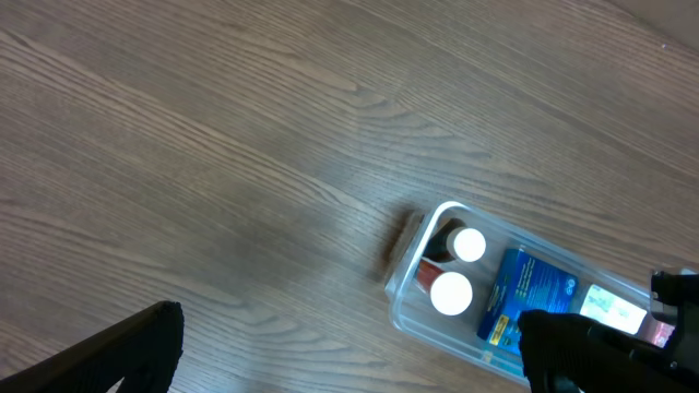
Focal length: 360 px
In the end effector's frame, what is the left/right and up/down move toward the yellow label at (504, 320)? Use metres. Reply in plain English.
Shift 0.170 m right and 0.223 m down.
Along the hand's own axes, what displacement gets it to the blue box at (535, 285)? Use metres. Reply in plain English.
Move the gripper 0.210 m right, 0.195 m down and 0.247 m forward.
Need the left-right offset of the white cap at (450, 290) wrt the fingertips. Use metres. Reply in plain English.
Something like 0.080 m right.
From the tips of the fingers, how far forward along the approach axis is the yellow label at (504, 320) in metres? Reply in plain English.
About 0.222 m, forward only.
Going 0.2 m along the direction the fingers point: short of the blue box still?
Yes
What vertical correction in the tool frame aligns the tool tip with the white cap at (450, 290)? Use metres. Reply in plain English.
You'd move 0.120 m down.
